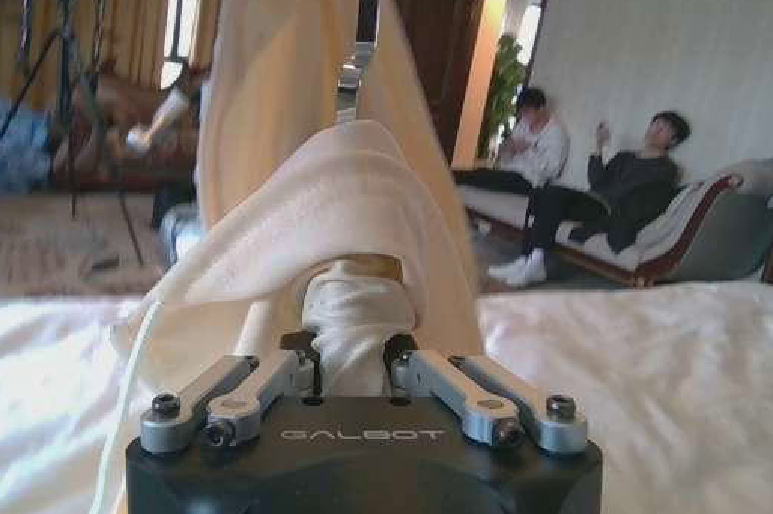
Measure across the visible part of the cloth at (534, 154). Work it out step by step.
Real size ≈ 47.6 cm
Edge pixels: (523, 176), (556, 117)
Apparent size = √((556 − 523)² + (176 − 117)²) = 68 px
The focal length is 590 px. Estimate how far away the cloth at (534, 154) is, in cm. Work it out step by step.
Distance from the camera = focal length × real size / apparent size = 590 × 47.6 / 68 = 413.0 cm
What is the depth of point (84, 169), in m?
3.635
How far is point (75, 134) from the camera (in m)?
3.565
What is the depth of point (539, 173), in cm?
421.4
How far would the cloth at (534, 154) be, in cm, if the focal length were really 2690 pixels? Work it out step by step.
Distance from the camera = focal length × real size / apparent size = 2690 × 47.6 / 68 = 1883.0 cm
